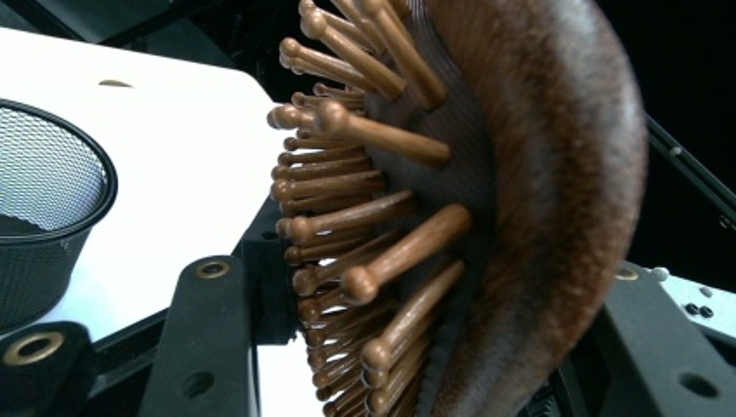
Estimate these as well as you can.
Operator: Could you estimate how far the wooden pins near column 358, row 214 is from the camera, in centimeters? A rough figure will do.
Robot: 7 centimeters.
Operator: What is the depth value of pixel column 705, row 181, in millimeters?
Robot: 710 millimeters.
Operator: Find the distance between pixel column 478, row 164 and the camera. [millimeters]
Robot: 58 millimeters.
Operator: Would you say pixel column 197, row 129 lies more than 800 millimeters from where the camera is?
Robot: No.
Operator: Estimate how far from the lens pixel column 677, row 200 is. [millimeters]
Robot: 747 millimeters.
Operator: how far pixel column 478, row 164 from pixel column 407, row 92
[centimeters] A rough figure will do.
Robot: 2 centimeters.
